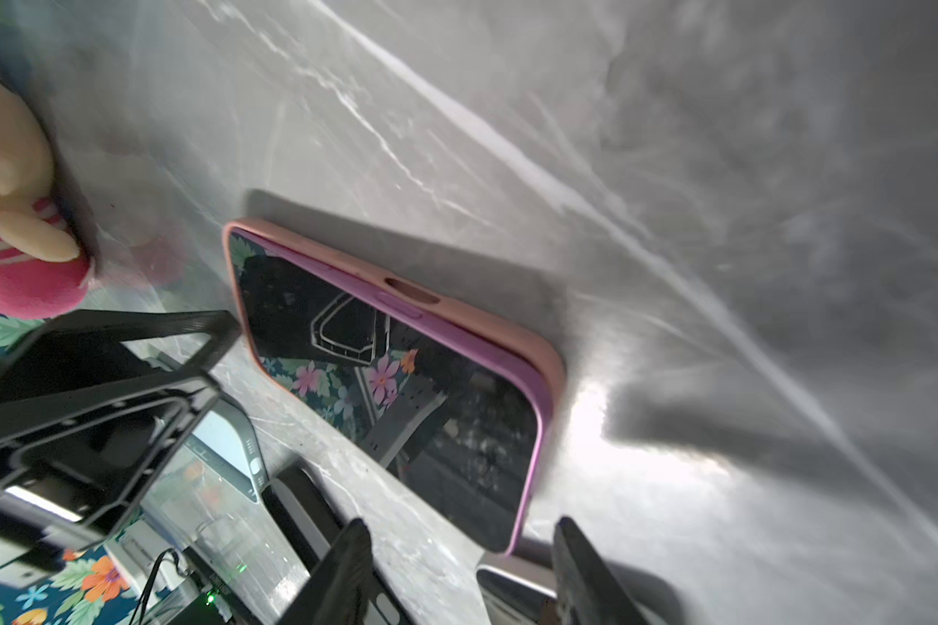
how far forward along the approach axis is the pink phone case at column 408, row 305 relative to the finger tips
[A] 0.9cm
[B] 2.0cm
[C] 4.3cm
Answer: C
Along the gripper's pointing direction, would the plush toy at column 40, row 275 lie beyond a 30cm advance?
[A] No
[B] Yes
Answer: A
Sideways adjustment for the pink phone case at column 408, row 305, in centimeters?
Answer: left: 1.3cm
